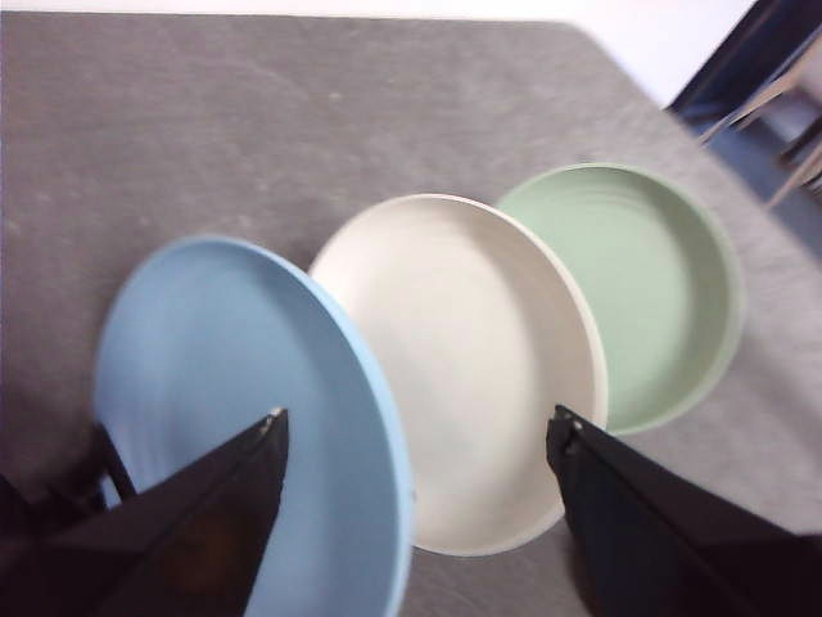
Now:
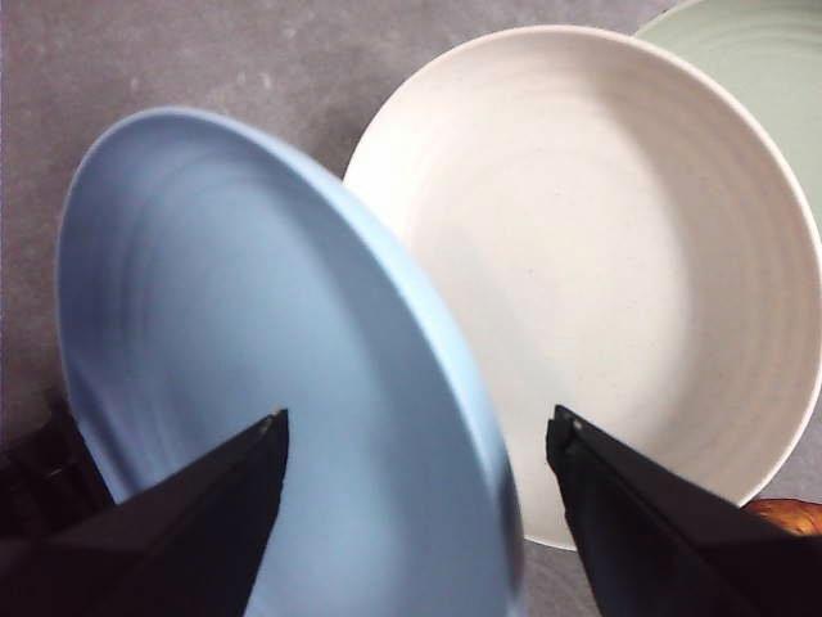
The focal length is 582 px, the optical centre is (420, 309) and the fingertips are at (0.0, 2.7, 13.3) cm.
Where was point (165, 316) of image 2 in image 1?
[181, 376]
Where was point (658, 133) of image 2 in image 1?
[511, 261]
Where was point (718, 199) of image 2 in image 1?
[547, 303]
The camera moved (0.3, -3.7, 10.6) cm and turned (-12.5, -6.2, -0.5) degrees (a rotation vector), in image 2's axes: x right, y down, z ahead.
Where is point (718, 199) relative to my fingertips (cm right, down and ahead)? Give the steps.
In image 1: (547, 303)
Lens distortion: small
Without the rotation = (547, 303) rotated by (12.5, 6.2, 0.5) degrees = (620, 173)
Disparity in x = 620 − 718 = -98 px
Pixels from centre = 620 − 420 = 200 px
Depth = (focal length × move right − pixels from centre × move ahead) ÷ disparity = (582 × 0.3 − 200 × 10.6) ÷ (-98) = (174.6 − 2120) ÷ (-98) = -1945.4 ÷ (-98) = 19.9 cm
Right of the camera = (x − centre x) × depth ÷ focal length = (718 − 420) × 19.9 ÷ 582 = 10.2 cm
Down from the camera = (y − centre y) × depth ÷ focal length = (199 − 309) × 19.9 ÷ 582 = -3.8 cm
Offset = (right, down, depth) − fingertips = (10.2, -3.8, 19.9) − (0.0, 2.7, 13.3) = (10.2, -6.5, 6.6) cm
Between the fingers? no
